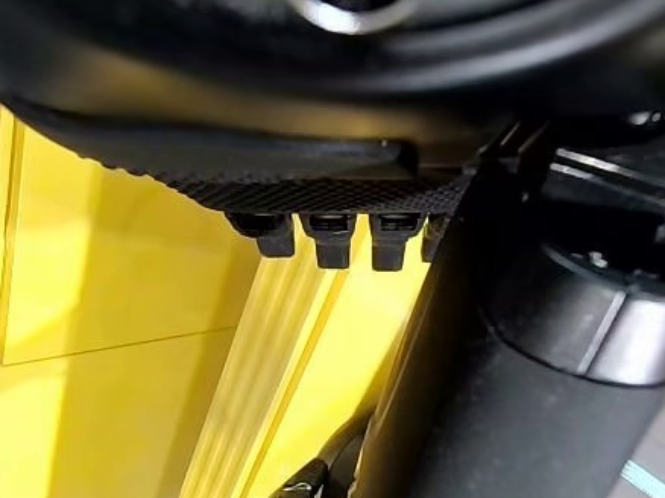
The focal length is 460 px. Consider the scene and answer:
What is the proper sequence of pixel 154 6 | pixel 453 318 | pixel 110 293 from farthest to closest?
pixel 110 293, pixel 453 318, pixel 154 6

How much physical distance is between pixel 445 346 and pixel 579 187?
0.102 ft

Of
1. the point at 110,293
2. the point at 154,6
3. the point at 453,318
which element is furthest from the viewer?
the point at 110,293

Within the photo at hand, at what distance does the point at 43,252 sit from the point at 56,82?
1.905ft

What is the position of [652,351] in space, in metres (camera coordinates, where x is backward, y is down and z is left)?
(-0.059, 0.014, -0.044)

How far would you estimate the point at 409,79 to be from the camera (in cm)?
5.2

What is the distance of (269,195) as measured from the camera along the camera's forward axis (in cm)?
9.8

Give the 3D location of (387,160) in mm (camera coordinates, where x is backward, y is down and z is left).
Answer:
(-64, -12, -8)

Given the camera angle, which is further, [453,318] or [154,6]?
[453,318]

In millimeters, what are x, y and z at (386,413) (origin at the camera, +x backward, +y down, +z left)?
(-93, 35, -11)

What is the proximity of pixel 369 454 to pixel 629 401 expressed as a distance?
5.8 cm

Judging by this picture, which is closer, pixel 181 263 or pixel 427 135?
pixel 427 135

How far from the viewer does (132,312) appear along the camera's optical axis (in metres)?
0.69

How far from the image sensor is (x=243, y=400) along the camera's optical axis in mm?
328

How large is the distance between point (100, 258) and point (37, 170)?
13.4 cm

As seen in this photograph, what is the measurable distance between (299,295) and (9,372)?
51.8cm

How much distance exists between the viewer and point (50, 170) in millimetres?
521

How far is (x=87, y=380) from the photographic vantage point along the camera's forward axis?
27.34 inches

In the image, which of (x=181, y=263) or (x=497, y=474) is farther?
(x=181, y=263)

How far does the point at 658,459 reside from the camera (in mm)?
506

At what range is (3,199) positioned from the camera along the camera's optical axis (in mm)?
508

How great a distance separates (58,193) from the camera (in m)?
0.54

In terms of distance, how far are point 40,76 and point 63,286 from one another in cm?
61.6
